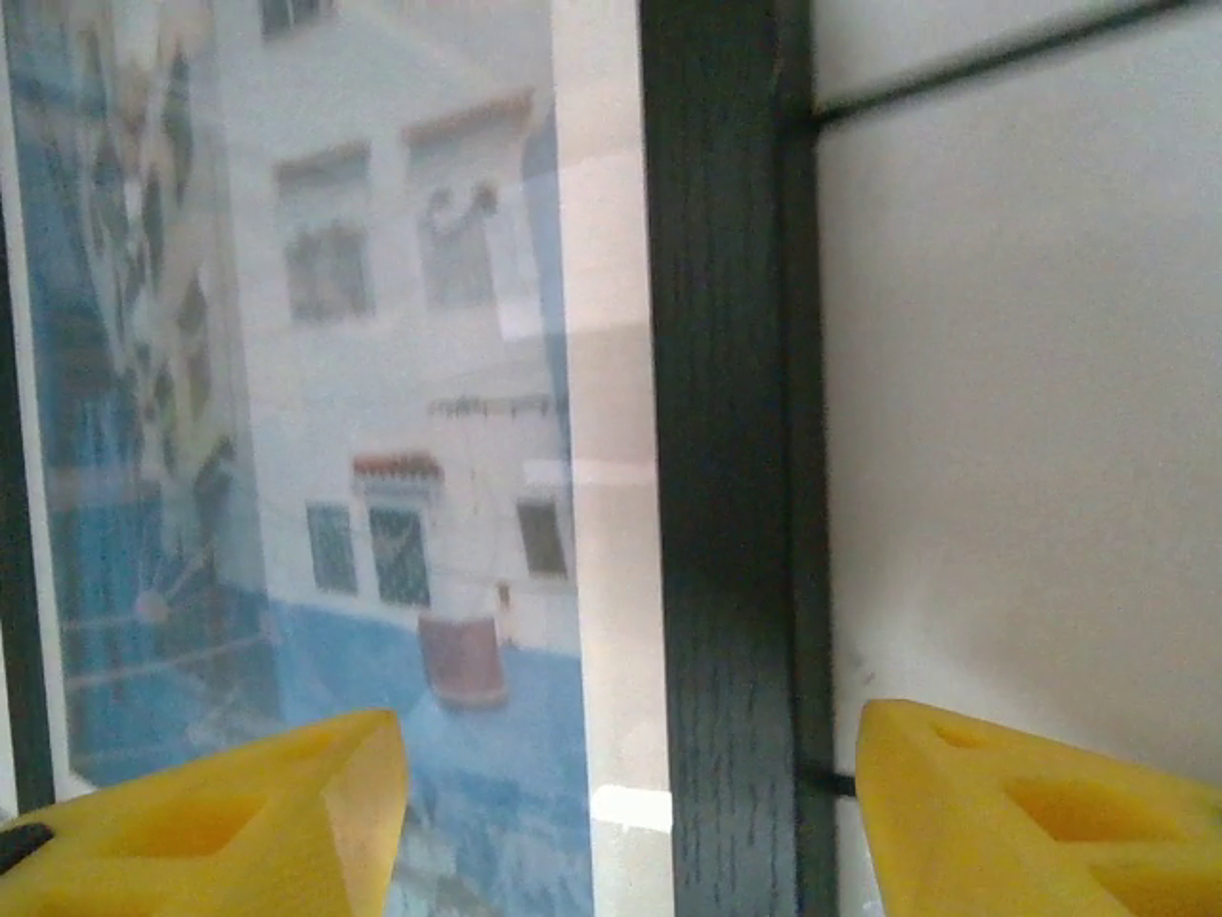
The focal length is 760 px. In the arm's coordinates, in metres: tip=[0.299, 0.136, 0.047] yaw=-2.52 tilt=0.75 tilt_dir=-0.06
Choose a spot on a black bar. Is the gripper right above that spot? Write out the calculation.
Black bar: pixel (1072, 33)
Where the gripper would land: (724, 691)
Offset right in the image ~ 0.046 m
Offset up in the image ~ 0.086 m
Image right, in the arm's axes = (cos(yaw), sin(yaw)) = (cos(-2.52), sin(-2.52)) = (-0.813, -0.582)
Image up, in the arm's axes = (-sin(yaw), cos(yaw)) = (0.582, -0.813)
Move = offset right * image right + offset up * image up = 0.046 * (-0.813, -0.582) + 0.086 * (0.582, -0.813) = (0.013, -0.097) m
Goal = tip + move = (0.299, 0.136) + (0.013, -0.097) = (0.312, 0.039) m
Length of the move = sqrt(0.013**2 + (-0.097)**2) = 0.098 m
Lined up (within 0.02 m)? 0.098 >= 0.02, so no
